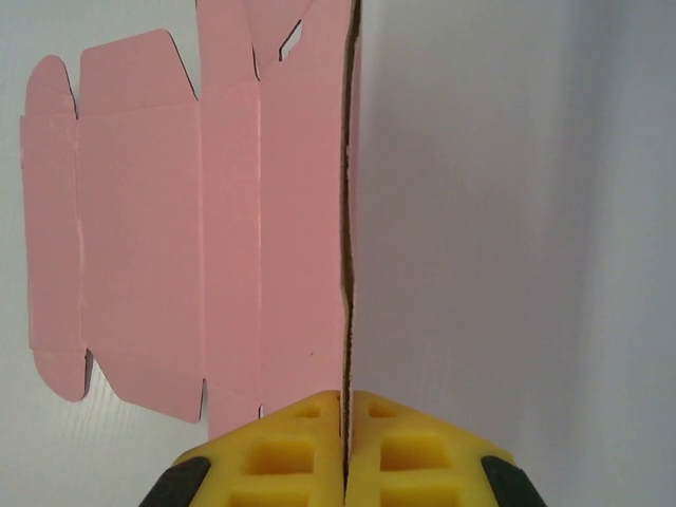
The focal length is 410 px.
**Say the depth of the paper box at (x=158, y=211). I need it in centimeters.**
Roughly 24.2 centimetres from the viewpoint.

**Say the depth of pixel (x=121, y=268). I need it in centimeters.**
Roughly 24.7 centimetres from the viewpoint.

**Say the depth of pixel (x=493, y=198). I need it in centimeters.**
Roughly 27.2 centimetres from the viewpoint.

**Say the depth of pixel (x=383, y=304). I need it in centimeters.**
Roughly 26.7 centimetres from the viewpoint.

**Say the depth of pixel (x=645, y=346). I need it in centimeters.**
Roughly 26.8 centimetres from the viewpoint.

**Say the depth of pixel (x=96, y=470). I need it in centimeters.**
Roughly 24.6 centimetres from the viewpoint.

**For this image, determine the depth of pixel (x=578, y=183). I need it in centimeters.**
That's 27.3 centimetres.

